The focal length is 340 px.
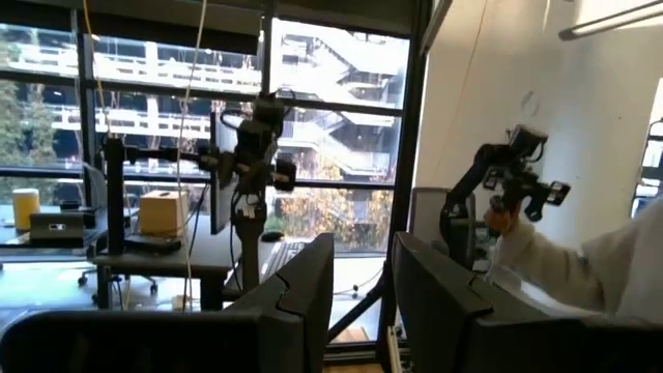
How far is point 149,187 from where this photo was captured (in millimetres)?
3014

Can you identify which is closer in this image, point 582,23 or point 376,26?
point 582,23

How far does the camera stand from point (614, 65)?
2.558 meters

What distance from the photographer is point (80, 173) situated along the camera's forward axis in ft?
9.613

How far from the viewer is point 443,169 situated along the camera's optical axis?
10.580 feet

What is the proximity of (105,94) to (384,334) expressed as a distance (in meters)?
3.241

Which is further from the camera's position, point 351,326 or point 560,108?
point 560,108

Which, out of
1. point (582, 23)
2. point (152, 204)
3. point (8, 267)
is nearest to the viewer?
point (152, 204)

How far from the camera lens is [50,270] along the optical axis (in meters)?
3.125

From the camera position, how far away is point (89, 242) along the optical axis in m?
1.824

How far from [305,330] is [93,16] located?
376.1cm

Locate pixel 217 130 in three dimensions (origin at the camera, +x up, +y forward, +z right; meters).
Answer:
(0.205, 1.144, -0.402)

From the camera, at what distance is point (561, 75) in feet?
9.227

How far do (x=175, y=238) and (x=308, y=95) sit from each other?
2.468 m

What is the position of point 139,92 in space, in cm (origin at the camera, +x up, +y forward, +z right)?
(88.3, 301.5, -177.2)

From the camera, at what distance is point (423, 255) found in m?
0.087

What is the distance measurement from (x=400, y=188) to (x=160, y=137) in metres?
2.930

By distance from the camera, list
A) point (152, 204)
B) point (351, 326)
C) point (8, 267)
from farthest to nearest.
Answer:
point (8, 267) > point (152, 204) > point (351, 326)

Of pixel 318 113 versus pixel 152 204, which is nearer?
pixel 152 204

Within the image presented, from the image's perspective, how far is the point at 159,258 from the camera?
3.783ft

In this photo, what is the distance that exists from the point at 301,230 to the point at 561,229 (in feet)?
8.174

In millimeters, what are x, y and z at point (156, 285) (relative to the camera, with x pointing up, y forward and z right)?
(-863, 3014, -1610)

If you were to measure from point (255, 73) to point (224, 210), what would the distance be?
8.097 feet
